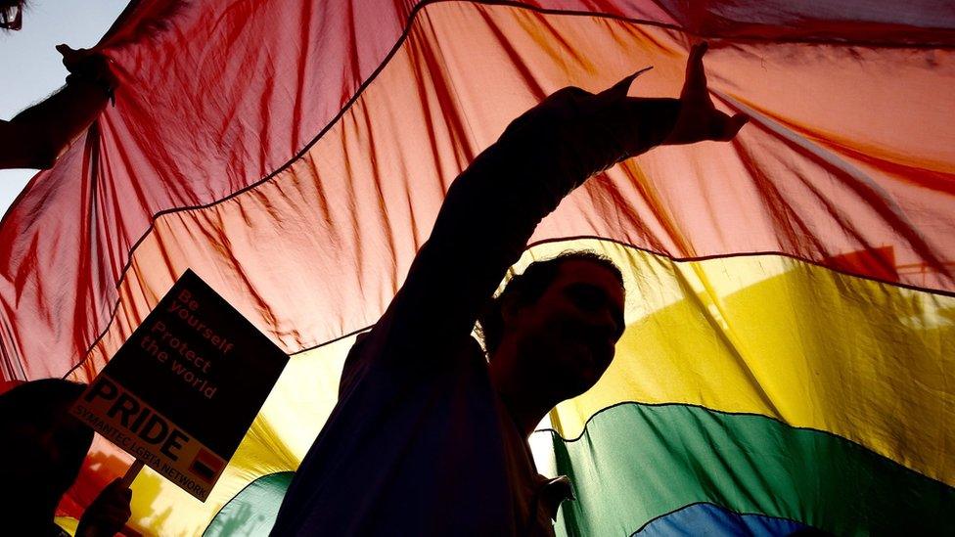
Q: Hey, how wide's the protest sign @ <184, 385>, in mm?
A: around 455 mm
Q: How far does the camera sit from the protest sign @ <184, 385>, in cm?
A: around 240.1 cm
